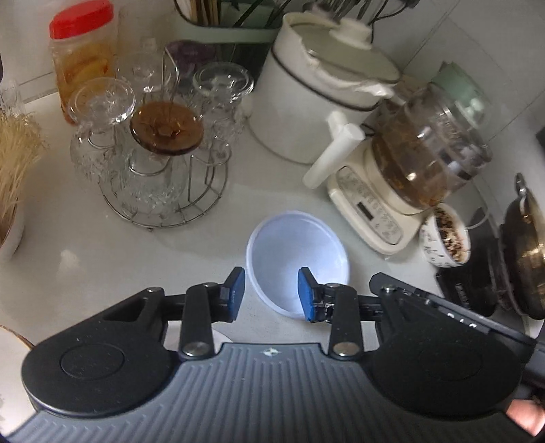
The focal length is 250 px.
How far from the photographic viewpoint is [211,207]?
297 mm

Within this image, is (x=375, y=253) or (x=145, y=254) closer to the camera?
(x=145, y=254)

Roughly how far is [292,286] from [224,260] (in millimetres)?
83

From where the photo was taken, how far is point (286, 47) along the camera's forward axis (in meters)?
0.252

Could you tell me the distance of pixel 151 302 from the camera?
0.275 feet

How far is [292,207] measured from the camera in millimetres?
343

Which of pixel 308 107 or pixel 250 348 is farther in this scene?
pixel 308 107

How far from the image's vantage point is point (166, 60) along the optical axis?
21.1cm

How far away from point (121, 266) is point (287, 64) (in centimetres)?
29.0

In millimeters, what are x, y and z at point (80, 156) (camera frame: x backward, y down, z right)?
(-183, -54, -177)

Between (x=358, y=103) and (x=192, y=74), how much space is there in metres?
0.189

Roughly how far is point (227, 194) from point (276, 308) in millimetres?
156

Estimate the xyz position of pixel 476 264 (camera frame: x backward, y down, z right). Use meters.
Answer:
(-0.452, 0.116, 0.479)

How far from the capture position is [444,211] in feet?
1.328

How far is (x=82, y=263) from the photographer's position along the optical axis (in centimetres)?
21.5

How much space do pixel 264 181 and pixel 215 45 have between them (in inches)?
8.06

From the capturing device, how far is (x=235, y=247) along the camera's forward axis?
0.290 m

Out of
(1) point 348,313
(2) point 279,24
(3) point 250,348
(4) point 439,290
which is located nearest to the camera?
(3) point 250,348

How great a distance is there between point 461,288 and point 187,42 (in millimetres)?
608

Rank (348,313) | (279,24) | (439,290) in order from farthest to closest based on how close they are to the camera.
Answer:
(439,290) → (279,24) → (348,313)

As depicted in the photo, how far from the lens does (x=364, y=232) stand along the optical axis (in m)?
0.328

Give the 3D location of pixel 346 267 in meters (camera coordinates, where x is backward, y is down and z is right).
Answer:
(-0.276, 0.059, 0.083)

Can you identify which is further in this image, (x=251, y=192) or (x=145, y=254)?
(x=251, y=192)
